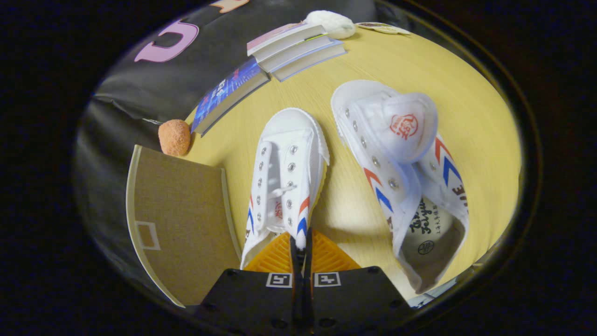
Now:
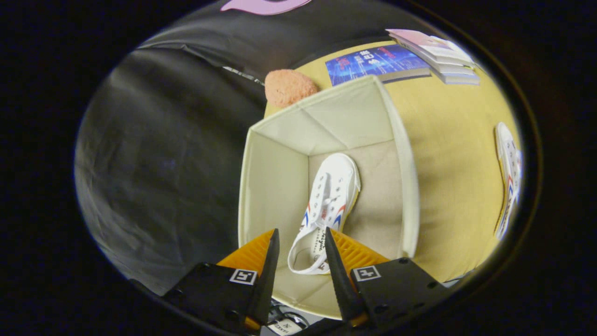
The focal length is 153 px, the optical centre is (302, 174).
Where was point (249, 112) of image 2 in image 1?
hidden
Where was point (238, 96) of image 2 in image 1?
hidden
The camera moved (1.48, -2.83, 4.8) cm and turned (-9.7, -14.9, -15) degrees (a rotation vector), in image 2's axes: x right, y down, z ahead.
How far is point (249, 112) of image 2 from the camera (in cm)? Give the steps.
Same point in image 1: hidden, so can't triangulate
Depth by eye ≈ 59.0 cm
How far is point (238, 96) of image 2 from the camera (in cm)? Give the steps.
Same point in image 1: hidden, so can't triangulate
Depth by eye ≈ 54.9 cm
